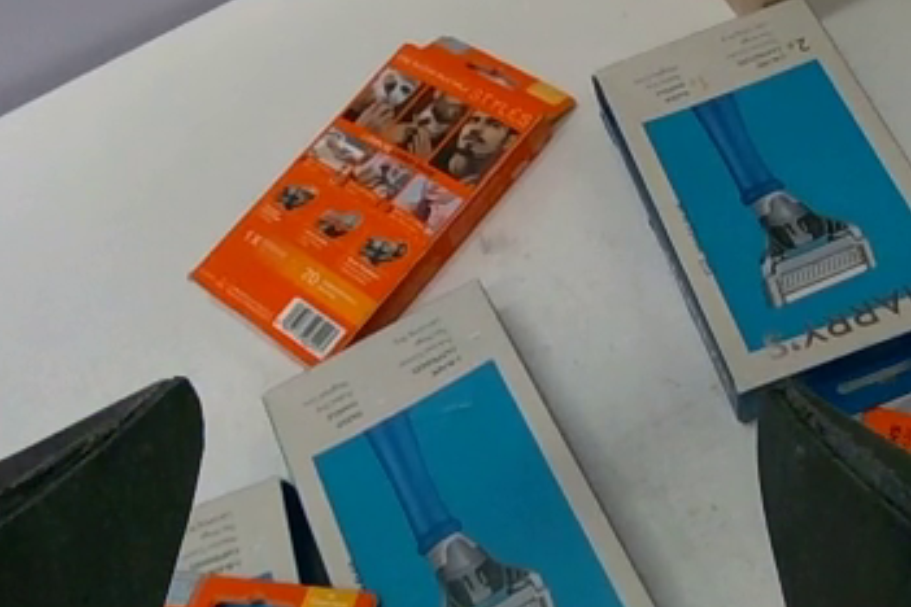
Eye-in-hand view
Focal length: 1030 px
**Should the hand be moved left or right to match up with the box near column 818, row 265?**
right

**Should the hand be moved left or right to match up with the orange pack near column 398, row 180?**
left

